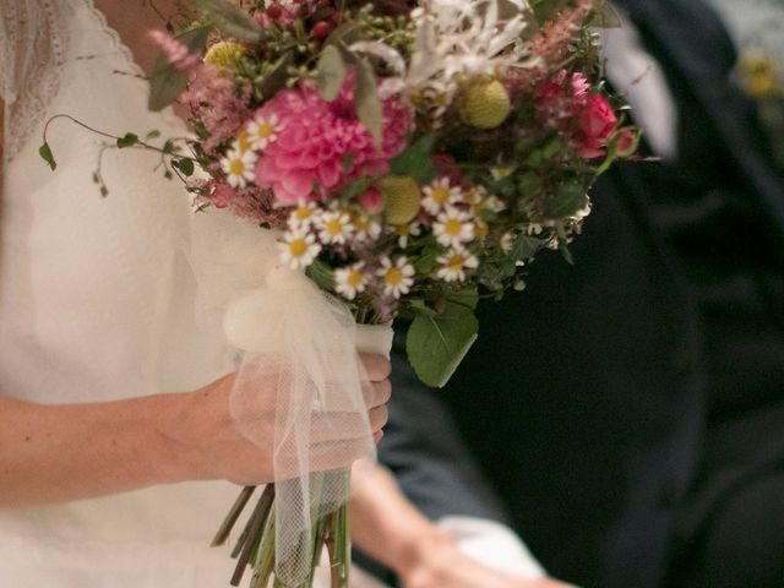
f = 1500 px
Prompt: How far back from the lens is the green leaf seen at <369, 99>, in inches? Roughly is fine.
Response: The camera is separated from the green leaf seen at <369, 99> by 33 inches.

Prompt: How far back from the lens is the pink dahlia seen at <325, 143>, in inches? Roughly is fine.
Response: The camera is separated from the pink dahlia seen at <325, 143> by 34 inches.

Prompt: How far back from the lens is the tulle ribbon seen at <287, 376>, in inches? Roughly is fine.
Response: The camera is separated from the tulle ribbon seen at <287, 376> by 39 inches.

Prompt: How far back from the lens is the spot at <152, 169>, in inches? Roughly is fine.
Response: The camera is separated from the spot at <152, 169> by 46 inches.

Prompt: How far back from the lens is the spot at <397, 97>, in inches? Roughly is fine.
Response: The camera is separated from the spot at <397, 97> by 35 inches.

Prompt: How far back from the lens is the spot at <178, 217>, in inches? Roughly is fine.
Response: The camera is separated from the spot at <178, 217> by 46 inches.

